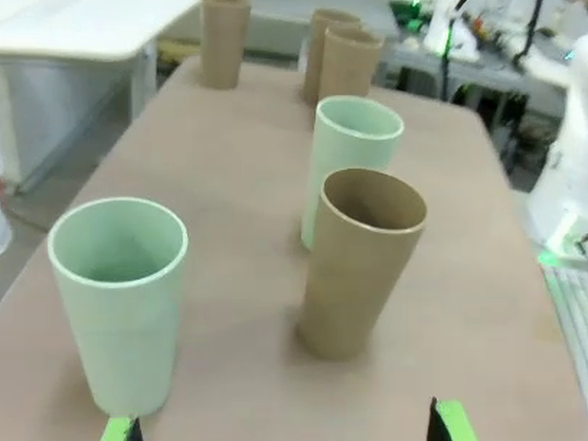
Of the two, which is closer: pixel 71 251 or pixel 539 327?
pixel 71 251

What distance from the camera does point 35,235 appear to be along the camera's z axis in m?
1.876

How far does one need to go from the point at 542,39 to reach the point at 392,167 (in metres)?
2.140

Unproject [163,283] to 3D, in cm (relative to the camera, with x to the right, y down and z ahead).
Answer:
(-7.7, 3.7, 30.0)

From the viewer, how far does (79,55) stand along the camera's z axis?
1.034 metres

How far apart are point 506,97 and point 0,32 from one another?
175.4 cm

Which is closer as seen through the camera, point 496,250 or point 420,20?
point 496,250

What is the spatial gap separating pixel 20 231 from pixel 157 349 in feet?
5.992

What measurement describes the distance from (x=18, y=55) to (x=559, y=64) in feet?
6.817

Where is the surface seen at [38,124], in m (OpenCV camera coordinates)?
(-1.131, -0.451, 2.124)

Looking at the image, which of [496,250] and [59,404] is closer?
[59,404]

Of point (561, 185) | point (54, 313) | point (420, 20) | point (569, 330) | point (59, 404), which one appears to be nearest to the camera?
point (59, 404)

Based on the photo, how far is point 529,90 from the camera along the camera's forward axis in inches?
74.46

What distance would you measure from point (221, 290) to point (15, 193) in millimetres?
1930

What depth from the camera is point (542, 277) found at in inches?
24.86

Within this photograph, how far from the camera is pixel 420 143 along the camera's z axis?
868 millimetres

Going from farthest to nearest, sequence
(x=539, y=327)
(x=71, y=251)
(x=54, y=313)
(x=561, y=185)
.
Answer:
(x=561, y=185), (x=539, y=327), (x=54, y=313), (x=71, y=251)

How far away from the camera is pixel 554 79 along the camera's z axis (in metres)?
1.865

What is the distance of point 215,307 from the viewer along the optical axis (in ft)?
1.639

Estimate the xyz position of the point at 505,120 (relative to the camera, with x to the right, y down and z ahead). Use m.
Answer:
(0.857, -0.412, 1.983)

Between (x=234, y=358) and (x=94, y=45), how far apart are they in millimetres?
881

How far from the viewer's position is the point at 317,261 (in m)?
0.416

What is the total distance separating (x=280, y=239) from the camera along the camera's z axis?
599mm
